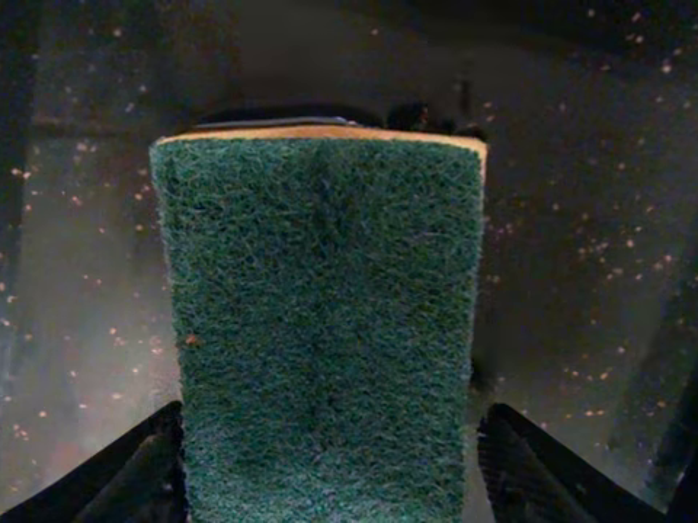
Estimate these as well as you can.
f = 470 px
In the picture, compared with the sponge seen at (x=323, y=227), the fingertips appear lower.
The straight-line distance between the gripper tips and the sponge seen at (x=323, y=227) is 0.04 m.
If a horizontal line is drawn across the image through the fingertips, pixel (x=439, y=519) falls below it.
